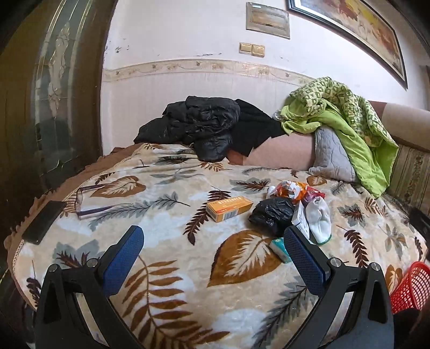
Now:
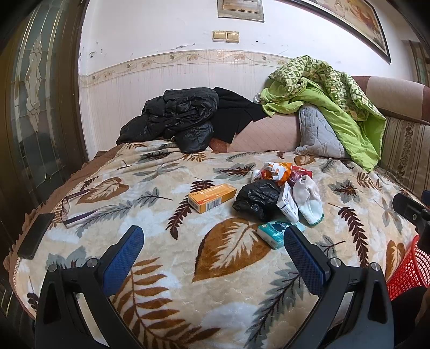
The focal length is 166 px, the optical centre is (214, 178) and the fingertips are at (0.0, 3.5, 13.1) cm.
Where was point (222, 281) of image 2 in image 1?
[235, 288]
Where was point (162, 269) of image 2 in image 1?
[178, 272]
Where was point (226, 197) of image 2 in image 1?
[243, 209]
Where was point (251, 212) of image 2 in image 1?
[265, 226]
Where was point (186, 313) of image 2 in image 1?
[198, 316]
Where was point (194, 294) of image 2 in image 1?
[208, 298]
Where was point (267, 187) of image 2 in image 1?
[283, 204]
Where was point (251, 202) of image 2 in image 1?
[267, 217]
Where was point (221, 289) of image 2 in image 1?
[233, 296]
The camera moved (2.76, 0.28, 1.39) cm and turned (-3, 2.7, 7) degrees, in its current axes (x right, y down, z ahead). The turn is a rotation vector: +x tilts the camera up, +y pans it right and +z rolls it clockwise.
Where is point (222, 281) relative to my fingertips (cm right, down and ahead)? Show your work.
In image 1: (235, 288)
Lens distortion: too large to triangulate
Estimated depth ≈ 19.0 cm
Right of the camera ≈ 1.1 cm
Down from the camera ≈ 13.7 cm
From the fingertips = (right, down, depth) - fingertips = (1.1, 13.7, 19.0) - (0.0, 3.5, 13.1) = (1.1, 10.2, 5.9) cm
Would the fingertips close on that exact spot? no
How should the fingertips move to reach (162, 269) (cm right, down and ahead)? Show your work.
In image 1: (178, 272)
Lens distortion: too large to triangulate
Estimated depth ≈ 20.2 cm
Right of the camera ≈ -7.3 cm
Down from the camera ≈ 12.8 cm
From the fingertips = (right, down, depth) - fingertips = (-7.3, 12.8, 20.2) - (0.0, 3.5, 13.1) = (-7.3, 9.3, 7.1) cm
Would the fingertips close on that exact spot? no
